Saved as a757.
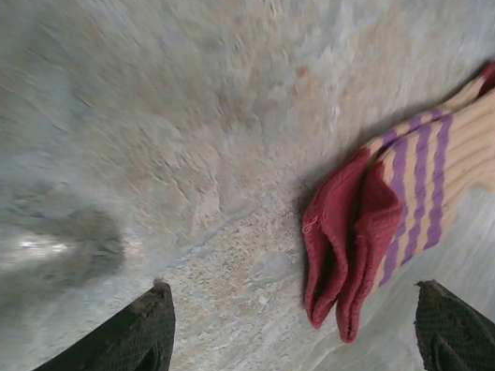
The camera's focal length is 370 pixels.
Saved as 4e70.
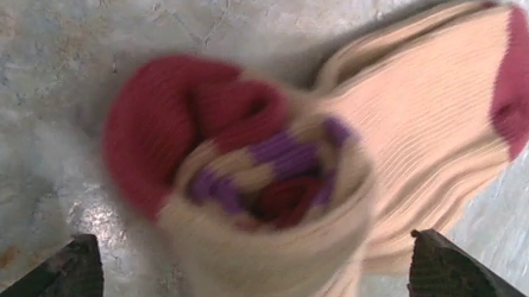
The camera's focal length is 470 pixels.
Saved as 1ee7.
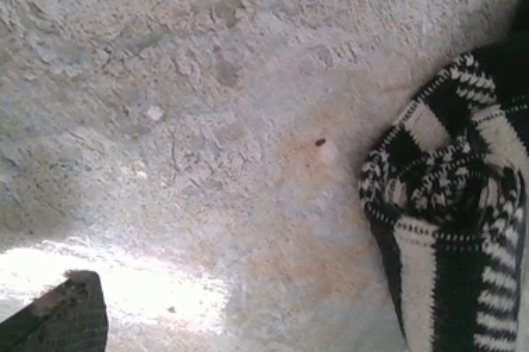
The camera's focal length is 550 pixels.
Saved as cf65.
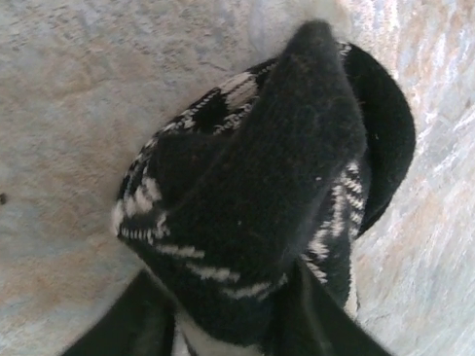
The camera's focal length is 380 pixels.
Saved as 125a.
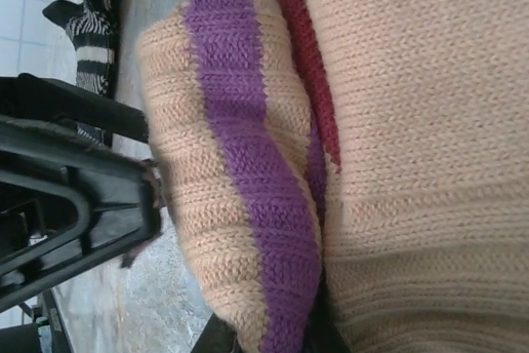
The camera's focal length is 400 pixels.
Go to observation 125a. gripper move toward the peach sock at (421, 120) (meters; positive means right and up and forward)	[+0.03, +0.05, +0.00]
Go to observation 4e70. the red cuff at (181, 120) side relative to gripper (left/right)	left
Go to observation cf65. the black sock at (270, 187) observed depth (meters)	0.07
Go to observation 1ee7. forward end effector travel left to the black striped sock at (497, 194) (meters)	0.03
